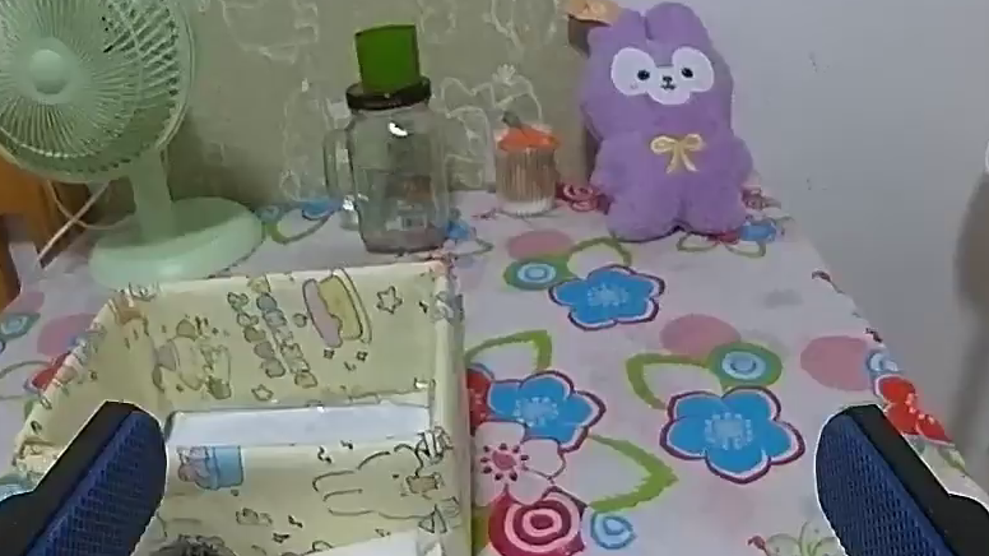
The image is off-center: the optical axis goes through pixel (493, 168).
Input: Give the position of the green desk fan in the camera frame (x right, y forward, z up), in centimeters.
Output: [-30.8, 52.1, 7.1]
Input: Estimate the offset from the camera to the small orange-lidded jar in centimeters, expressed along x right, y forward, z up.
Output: [3.1, 69.4, 1.2]
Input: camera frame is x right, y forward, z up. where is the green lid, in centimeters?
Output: [-8.1, 61.4, 10.2]
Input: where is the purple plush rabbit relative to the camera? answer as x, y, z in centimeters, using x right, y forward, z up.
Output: [14.8, 63.6, 5.2]
